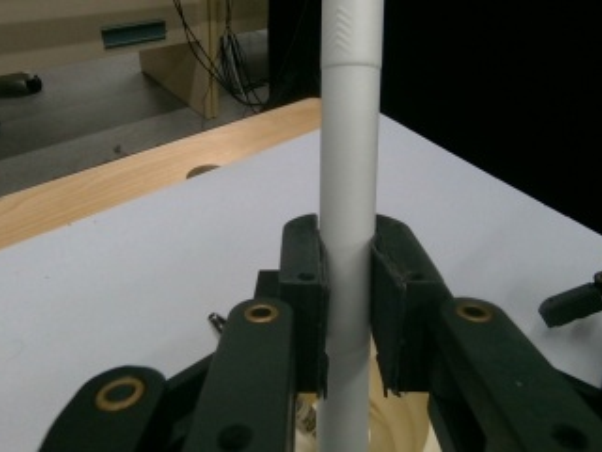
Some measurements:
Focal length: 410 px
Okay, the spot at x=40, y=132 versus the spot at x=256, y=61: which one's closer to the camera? the spot at x=40, y=132
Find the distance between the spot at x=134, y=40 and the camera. roughly 1.35 meters
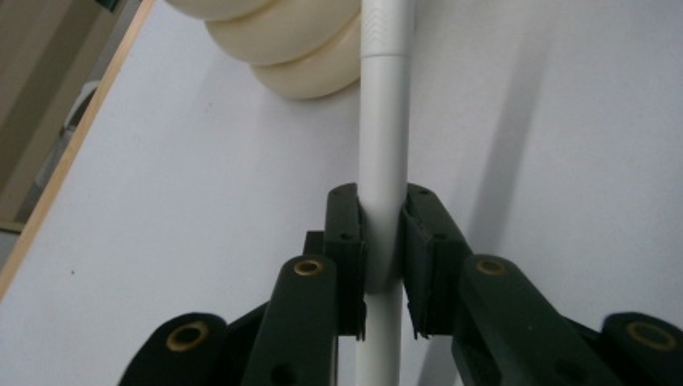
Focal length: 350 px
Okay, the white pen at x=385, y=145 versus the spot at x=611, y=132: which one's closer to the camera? the white pen at x=385, y=145
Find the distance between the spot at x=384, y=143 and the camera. roughly 0.09 meters
